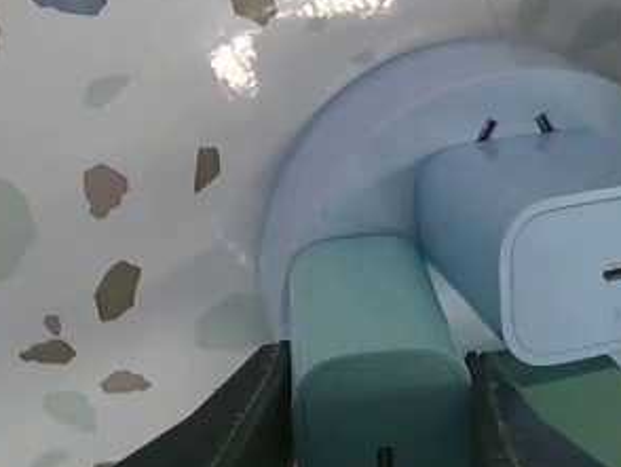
How far are point (108, 400) and point (167, 13) from each other?
A: 35.7 cm B: 17.5 cm C: 8.6 cm
C: 8.6 cm
Which of the two, point (546, 391) or point (358, 385), is further from the camera?
A: point (546, 391) B: point (358, 385)
A: point (546, 391)
What's the distance to point (474, 434) from the camera position?
A: 12.4 cm B: 19.2 cm C: 29.8 cm
A: 12.4 cm
What's the range from the camera to point (41, 381)?
A: 10.4 cm B: 18.3 cm
B: 18.3 cm
what is distance between point (43, 459) and point (41, 381)
2.0 cm.
